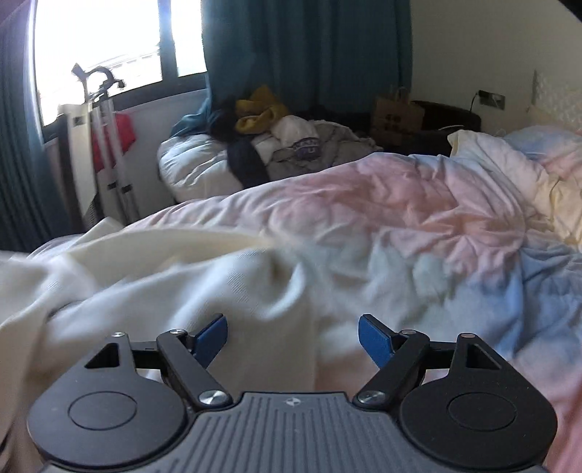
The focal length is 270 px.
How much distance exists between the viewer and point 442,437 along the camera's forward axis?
4.2 centimetres

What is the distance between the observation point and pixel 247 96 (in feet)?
3.791

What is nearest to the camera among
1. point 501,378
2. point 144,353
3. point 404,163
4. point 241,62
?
point 501,378

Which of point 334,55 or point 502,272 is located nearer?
point 502,272

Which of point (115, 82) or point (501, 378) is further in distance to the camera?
point (115, 82)

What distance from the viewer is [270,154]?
3.158ft

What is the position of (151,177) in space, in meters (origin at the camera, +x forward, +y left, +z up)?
(1.221, 0.725, 0.391)

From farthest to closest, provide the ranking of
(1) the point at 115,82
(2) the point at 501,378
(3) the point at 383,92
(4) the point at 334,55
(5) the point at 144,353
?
(3) the point at 383,92, (4) the point at 334,55, (1) the point at 115,82, (5) the point at 144,353, (2) the point at 501,378

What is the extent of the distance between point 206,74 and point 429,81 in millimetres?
1431

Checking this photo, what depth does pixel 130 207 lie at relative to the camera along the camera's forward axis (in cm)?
104.5

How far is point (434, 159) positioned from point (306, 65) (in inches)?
45.46

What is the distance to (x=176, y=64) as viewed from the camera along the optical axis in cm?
114.9

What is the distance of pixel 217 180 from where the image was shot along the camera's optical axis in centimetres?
87.0

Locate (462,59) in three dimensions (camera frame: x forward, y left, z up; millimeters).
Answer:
(1084, -1028, 1179)

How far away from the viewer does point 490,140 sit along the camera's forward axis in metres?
0.594

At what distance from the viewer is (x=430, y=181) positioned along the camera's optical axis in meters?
0.481

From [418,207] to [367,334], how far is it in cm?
36.1

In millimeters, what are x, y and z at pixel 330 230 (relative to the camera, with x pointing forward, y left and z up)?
(362, -49, 31)

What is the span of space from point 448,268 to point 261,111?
996 mm

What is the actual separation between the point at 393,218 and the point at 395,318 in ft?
0.674

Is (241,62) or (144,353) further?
(241,62)

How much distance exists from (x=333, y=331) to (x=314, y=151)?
2.912ft

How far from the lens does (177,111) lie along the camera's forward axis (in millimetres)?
1175
